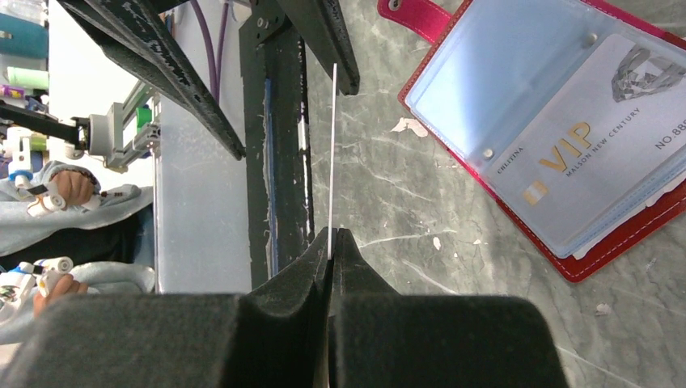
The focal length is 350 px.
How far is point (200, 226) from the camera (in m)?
0.545
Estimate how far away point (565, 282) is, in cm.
17.7
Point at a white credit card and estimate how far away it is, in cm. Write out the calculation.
Pixel: (606, 132)
Edge pixels: (552, 98), (643, 182)
Span in pixels = √((643 − 552)² + (182 − 98)²) = 124 px
Physical span ≈ 5.4 cm
Depth = focal length × physical span ÷ span in pixels = 350 × 5.4 ÷ 124 = 15.2 cm
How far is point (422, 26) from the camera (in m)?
0.237
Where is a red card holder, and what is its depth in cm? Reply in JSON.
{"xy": [611, 248], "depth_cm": 15.8}
